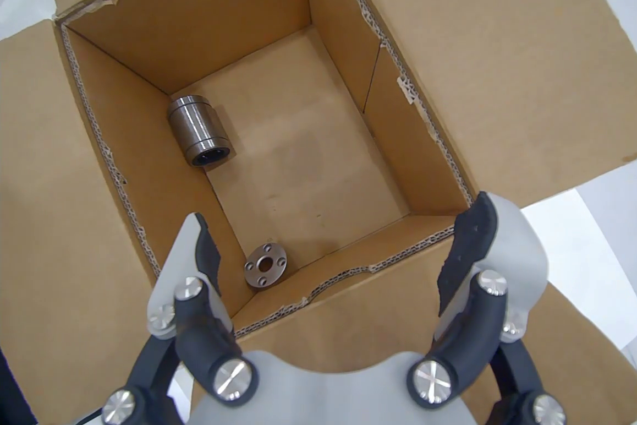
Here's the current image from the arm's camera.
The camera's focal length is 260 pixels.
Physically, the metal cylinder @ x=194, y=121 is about 8.2 cm in length.
